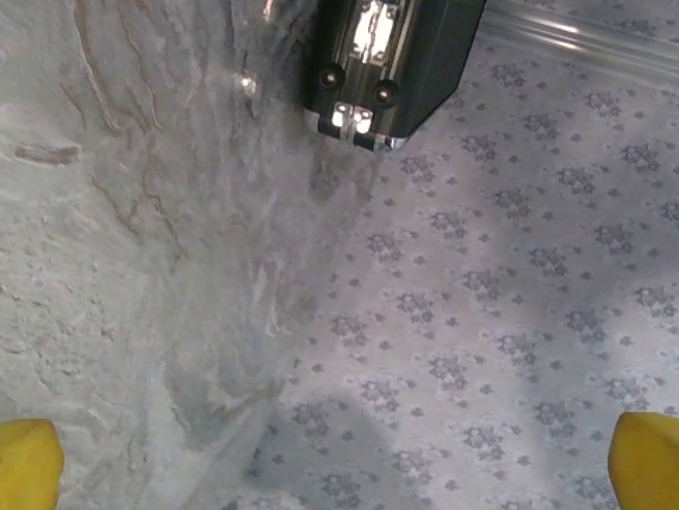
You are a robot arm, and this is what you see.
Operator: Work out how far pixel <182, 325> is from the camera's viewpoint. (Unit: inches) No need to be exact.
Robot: 11 in
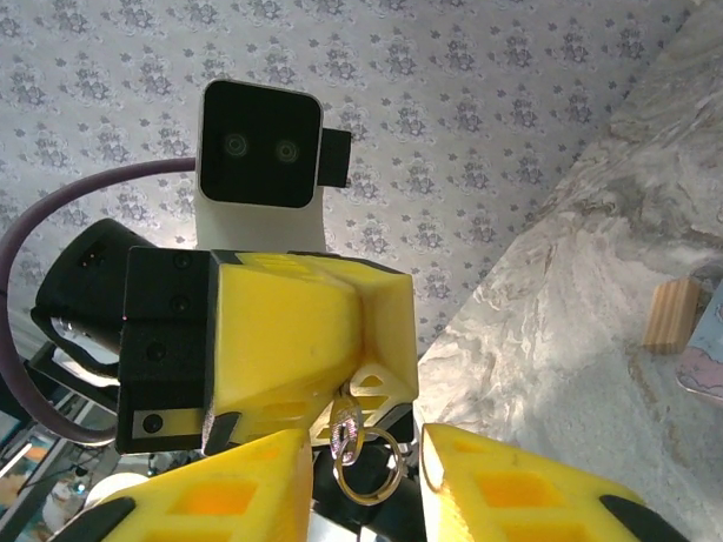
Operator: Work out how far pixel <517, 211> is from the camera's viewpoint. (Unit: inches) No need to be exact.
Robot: 29 in
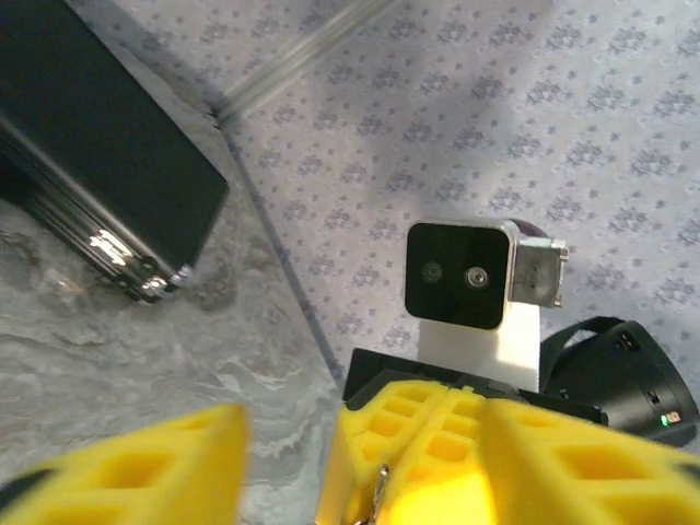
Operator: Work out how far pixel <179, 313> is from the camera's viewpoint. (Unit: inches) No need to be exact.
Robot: 17 in
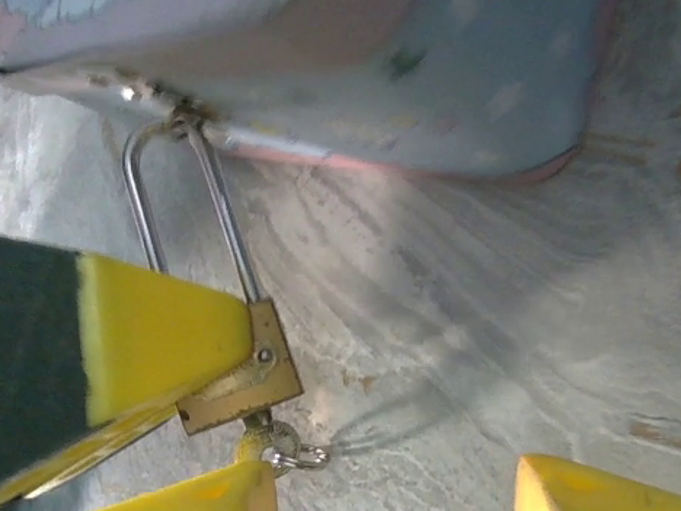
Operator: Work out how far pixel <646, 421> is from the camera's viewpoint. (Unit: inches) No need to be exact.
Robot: 4 in
